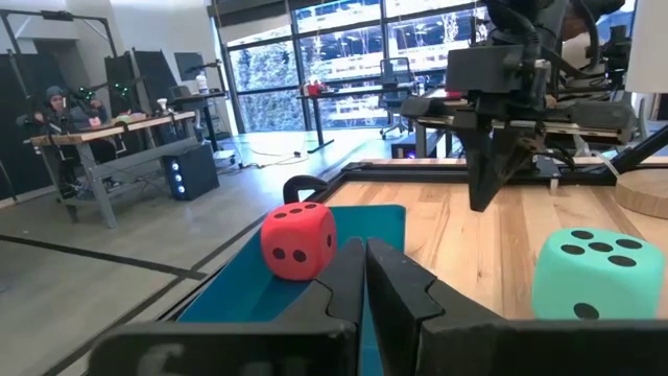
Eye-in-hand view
**Question:** how far left-right is the turquoise die at column 598, row 274 relative to the hand
No need to be exact.
**Answer:** Right 19cm.

**Question:** hmm, the tray at column 381, row 221... left of my hand or right?
**Answer:** Right.

**Question:** How far do the fingertips need to slide left or right to match up with the red die at column 300, row 240? No need to be exact.
**Answer:** Left 5cm.

**Question:** The tray at column 381, row 221 — depth? No need to be exact.
**Answer:** About 46cm.

**Question:** wrist view, how much up or down to line the jaws with the turquoise die at column 598, row 274? No need to be exact.
**Answer:** Down 9cm.

